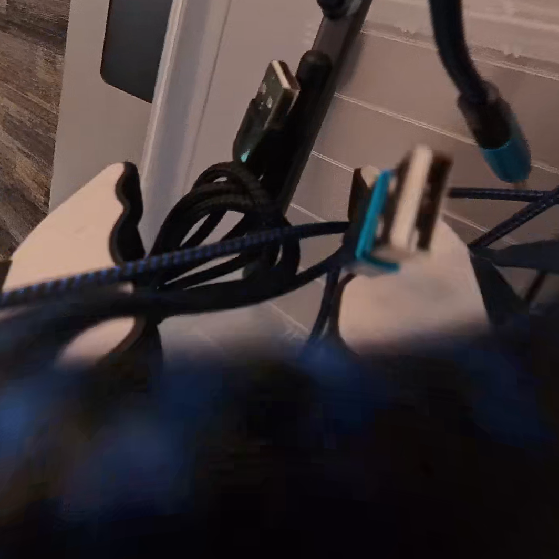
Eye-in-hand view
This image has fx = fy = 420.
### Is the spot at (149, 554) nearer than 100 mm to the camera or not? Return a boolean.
True

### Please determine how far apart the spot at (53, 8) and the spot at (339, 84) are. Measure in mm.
1907 mm.

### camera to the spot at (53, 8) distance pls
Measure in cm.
149.7 cm.

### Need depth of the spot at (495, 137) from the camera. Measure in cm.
10.9 cm.

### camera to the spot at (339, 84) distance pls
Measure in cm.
21.6 cm.

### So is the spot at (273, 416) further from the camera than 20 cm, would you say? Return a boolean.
False

